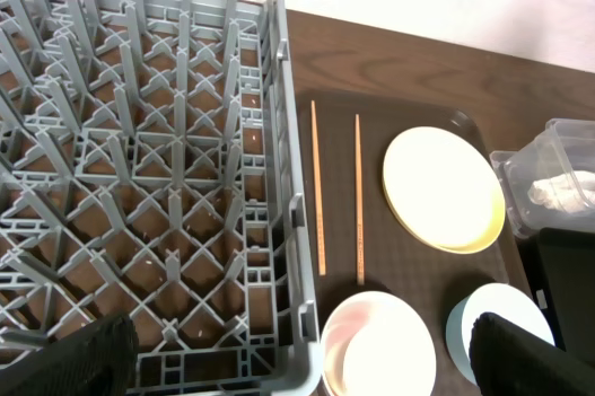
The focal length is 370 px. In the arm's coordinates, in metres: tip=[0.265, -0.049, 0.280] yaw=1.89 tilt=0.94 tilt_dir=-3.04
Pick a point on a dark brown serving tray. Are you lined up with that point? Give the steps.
Dark brown serving tray: pixel (427, 275)
Going straight down, the gripper lands at: (209, 366)
Error right in the image ≈ 0.248 m
Error up in the image ≈ 0.106 m
Image right, in the arm's axes = (cos(yaw), sin(yaw)) = (cos(1.89), sin(1.89)) = (-0.314, 0.949)
Image up, in the arm's axes = (-sin(yaw), cos(yaw)) = (-0.949, -0.314)
Move = error right × image right + error up × image up = 0.248 × (-0.314, 0.949) + 0.106 × (-0.949, -0.314) = (-0.178, 0.202) m
Target = tip + move = (0.265, -0.049) + (-0.178, 0.202) = (0.087, 0.153) m
Length of the move = √((-0.178)² + 0.202²) = 0.269 m
Lined up (within 0.02 m)? 0.269 ≥ 0.02, so no
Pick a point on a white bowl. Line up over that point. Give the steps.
White bowl: pixel (377, 342)
Going straight down, the gripper lands at: (209, 366)
Error right in the image ≈ 0.171 m
Error up in the image ≈ 0.026 m
Image right, in the arm's axes = (cos(yaw), sin(yaw)) = (cos(1.89), sin(1.89)) = (-0.314, 0.949)
Image up, in the arm's axes = (-sin(yaw), cos(yaw)) = (-0.949, -0.314)
Move = error right × image right + error up × image up = 0.171 × (-0.314, 0.949) + 0.026 × (-0.949, -0.314) = (-0.078, 0.154) m
Target = tip + move = (0.265, -0.049) + (-0.078, 0.154) = (0.187, 0.105) m
Length of the move = √((-0.078)² + 0.154²) = 0.173 m
Lined up before moving (within 0.02 m)? 0.173 ≥ 0.02, so no
